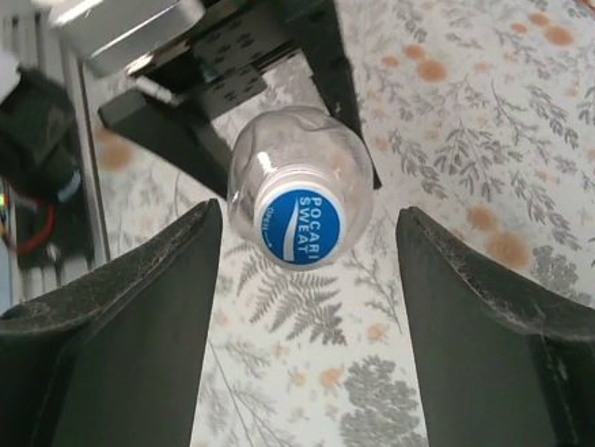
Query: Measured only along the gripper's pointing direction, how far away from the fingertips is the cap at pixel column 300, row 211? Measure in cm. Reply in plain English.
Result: The cap at pixel column 300, row 211 lies ahead of the gripper tips, along the gripper axis, by 0.9 centimetres.
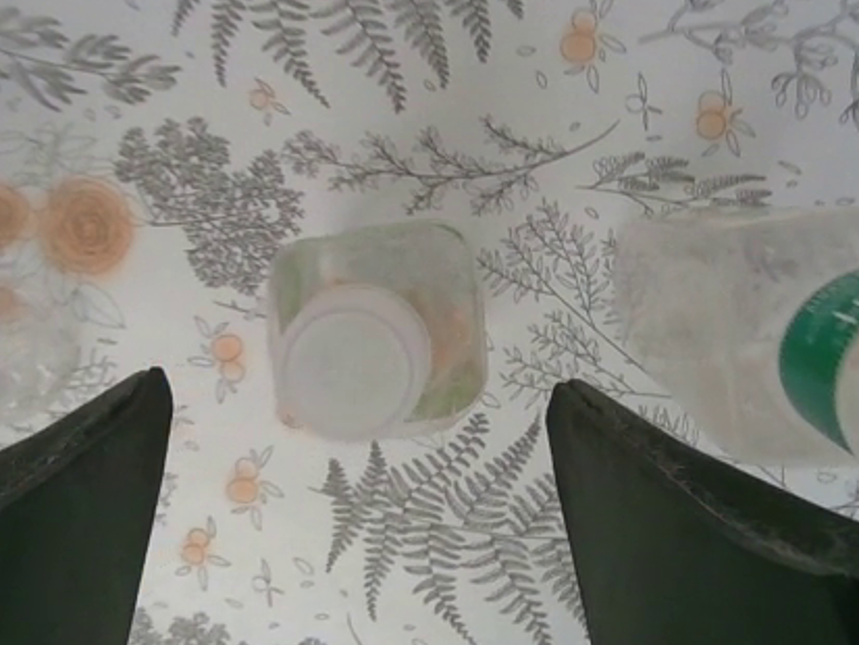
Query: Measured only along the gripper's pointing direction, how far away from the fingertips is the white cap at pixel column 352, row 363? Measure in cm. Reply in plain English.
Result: The white cap at pixel column 352, row 363 lies ahead of the gripper tips, along the gripper axis, by 1.7 centimetres.
